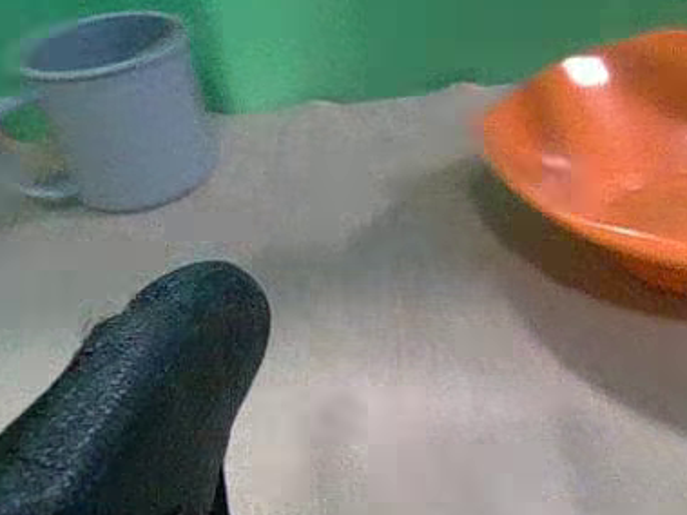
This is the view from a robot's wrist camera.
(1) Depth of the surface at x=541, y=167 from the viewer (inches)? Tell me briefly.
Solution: Depth: 13.2 in.
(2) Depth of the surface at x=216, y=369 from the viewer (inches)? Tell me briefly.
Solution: Depth: 3.4 in.
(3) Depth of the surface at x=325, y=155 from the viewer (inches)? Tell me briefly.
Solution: Depth: 16.4 in.
